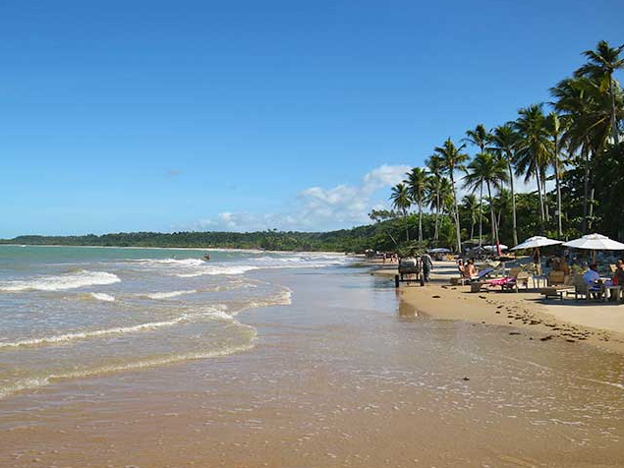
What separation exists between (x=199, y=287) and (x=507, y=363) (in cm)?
1845

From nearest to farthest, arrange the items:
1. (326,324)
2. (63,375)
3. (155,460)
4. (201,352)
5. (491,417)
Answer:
(155,460)
(491,417)
(63,375)
(201,352)
(326,324)

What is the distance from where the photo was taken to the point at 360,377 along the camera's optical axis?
7768 millimetres

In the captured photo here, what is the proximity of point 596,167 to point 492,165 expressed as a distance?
60.7 ft

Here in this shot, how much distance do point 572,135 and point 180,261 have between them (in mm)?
47929

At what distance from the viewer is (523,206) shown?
193 feet

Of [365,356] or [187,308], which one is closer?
[365,356]

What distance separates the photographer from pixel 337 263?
62865 millimetres

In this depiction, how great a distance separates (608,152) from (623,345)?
21.0 metres

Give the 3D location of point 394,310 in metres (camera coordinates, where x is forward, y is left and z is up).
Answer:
(15.94, -2.44, -2.25)

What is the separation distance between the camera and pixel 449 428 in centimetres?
561

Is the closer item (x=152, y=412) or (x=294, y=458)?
(x=294, y=458)

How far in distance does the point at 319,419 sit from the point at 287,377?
1.95m

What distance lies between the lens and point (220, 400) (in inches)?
263

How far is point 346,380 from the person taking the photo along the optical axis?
297 inches

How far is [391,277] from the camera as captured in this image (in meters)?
33.2

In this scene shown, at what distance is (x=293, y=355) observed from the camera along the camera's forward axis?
9372mm

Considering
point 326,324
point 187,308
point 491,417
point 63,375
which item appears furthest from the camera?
point 187,308

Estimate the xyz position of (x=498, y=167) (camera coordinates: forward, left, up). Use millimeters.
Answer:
(45923, -15796, 5611)

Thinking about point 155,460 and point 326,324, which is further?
point 326,324

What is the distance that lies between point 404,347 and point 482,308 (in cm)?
658

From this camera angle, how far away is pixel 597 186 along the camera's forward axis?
1135 inches

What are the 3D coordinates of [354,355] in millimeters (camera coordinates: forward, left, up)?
(9312, -729, -2101)
